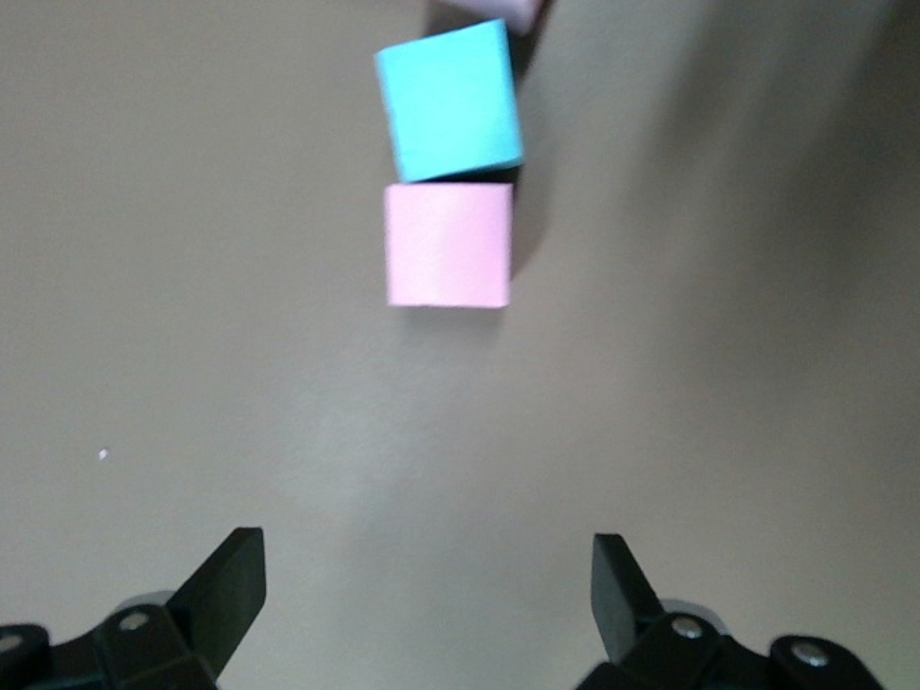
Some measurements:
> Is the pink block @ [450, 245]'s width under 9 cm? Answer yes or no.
Yes
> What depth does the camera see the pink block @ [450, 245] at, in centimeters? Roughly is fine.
28 cm
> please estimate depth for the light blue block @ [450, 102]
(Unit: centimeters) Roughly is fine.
26 cm
